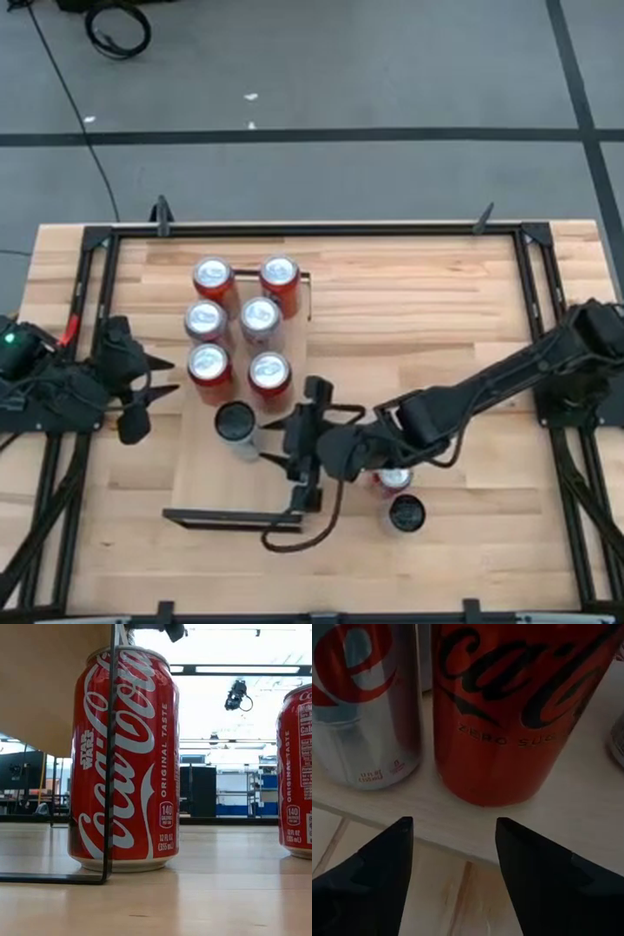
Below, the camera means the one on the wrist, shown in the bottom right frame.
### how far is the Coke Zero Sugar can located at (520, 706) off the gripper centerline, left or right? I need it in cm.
Right: 1.9 cm.

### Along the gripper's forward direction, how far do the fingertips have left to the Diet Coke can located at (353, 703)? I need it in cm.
Around 1.9 cm.

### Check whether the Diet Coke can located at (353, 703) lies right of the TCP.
No.

